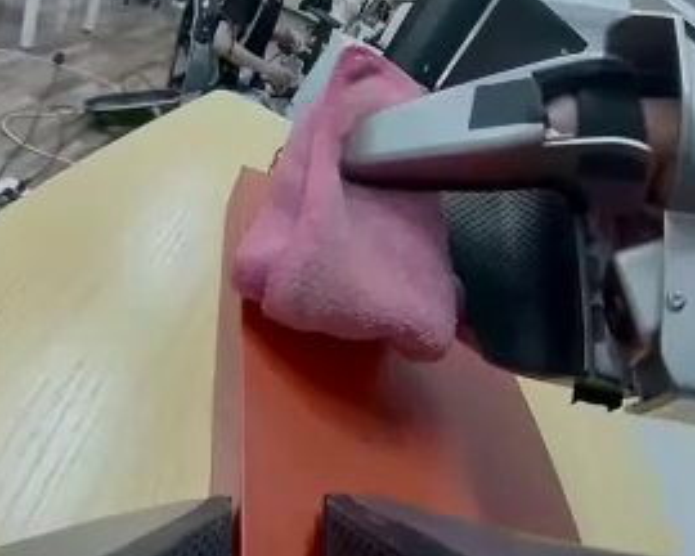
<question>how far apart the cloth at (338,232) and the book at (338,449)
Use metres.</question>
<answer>0.072 m</answer>
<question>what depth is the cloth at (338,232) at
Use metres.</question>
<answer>0.128 m</answer>
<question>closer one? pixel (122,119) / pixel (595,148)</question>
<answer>Pixel (595,148)</answer>
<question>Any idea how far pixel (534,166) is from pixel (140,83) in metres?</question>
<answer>2.348 m</answer>
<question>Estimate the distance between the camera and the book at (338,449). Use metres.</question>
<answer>0.124 m</answer>
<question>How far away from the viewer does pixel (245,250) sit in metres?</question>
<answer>0.137 m</answer>
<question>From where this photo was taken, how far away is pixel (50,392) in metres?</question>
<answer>0.113 m</answer>
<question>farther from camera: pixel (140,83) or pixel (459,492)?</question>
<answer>Pixel (140,83)</answer>
